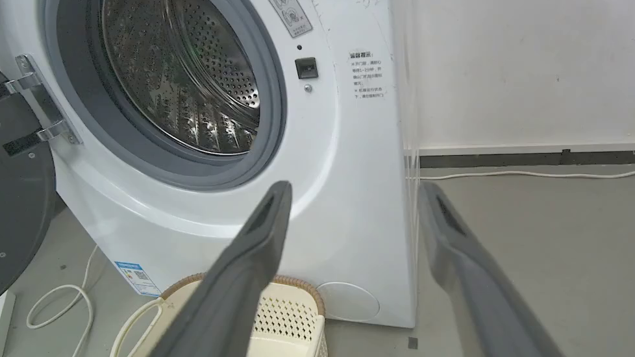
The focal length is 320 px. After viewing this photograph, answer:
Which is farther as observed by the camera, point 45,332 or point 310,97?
point 45,332

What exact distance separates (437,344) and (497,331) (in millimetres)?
564

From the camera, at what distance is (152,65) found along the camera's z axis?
52.7 cm

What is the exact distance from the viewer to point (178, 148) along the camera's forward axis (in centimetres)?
57.1

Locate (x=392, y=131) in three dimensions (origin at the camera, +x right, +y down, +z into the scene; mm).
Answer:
(80, -51, 333)

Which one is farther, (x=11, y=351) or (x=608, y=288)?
(x=11, y=351)

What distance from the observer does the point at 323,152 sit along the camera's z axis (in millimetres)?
394

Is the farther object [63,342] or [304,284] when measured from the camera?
[63,342]

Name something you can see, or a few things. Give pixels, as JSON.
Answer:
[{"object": "white cable", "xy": [549, 176]}]

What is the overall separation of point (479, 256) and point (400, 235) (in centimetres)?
35.0

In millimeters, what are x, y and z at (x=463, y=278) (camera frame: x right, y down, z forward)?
(35, 24, 74)

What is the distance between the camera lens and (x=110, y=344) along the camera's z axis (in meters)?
0.692

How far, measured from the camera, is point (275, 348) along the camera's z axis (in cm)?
58.8

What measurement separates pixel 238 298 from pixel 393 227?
0.361m

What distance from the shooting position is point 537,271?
1.943ft

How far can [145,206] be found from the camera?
1.851 ft

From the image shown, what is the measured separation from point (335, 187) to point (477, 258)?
32.2 centimetres

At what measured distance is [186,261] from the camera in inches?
23.73
